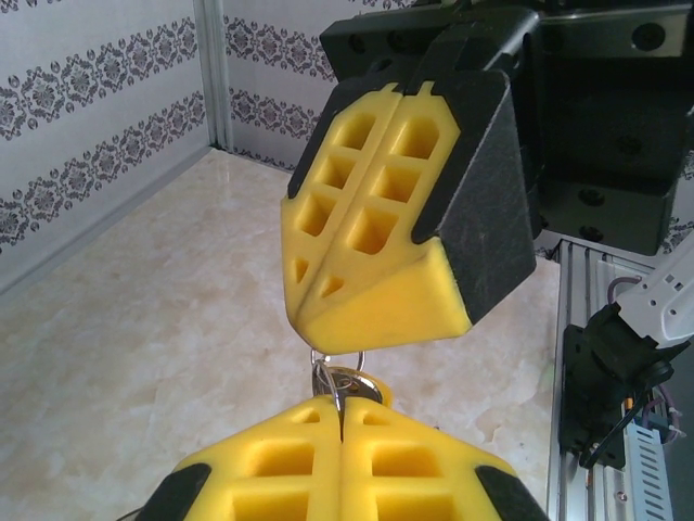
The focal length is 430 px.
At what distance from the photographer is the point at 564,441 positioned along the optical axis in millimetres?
497

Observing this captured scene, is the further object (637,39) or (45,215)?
(45,215)

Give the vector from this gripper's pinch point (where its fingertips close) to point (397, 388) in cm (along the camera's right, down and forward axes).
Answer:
(7.1, 12.1, 44.0)

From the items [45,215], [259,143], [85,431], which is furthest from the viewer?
[259,143]

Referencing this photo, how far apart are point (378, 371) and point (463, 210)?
484 millimetres

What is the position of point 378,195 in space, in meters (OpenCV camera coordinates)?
(0.009, -0.016, 0.099)

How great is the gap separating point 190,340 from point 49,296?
0.213 metres

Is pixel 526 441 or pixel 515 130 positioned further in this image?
pixel 526 441

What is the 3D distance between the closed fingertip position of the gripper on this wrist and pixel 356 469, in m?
0.031

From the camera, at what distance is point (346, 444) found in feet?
0.232

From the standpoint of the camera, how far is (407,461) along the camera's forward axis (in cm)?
7.3

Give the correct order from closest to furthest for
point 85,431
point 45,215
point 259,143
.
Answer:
point 85,431, point 45,215, point 259,143

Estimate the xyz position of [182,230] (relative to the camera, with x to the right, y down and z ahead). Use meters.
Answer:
(-0.259, -0.055, 0.703)

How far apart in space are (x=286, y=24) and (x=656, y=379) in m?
0.752

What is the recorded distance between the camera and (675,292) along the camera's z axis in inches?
16.49

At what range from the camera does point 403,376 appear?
21.54 inches

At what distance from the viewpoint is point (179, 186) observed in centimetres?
78.9

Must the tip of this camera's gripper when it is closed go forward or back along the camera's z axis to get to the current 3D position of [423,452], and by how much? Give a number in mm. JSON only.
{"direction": "back", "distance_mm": 22}

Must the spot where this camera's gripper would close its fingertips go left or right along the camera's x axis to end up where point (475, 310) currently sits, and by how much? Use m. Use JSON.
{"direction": "right", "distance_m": 0.033}

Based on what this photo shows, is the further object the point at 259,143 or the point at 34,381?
the point at 259,143

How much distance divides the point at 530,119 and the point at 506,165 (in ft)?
0.084

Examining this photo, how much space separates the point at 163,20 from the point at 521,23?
0.780 m

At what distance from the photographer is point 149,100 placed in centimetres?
73.7

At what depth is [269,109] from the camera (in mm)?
865

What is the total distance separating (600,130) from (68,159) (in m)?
0.715

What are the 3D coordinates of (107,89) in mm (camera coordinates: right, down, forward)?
(-359, -270, 653)

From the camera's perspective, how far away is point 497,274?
10.6 cm
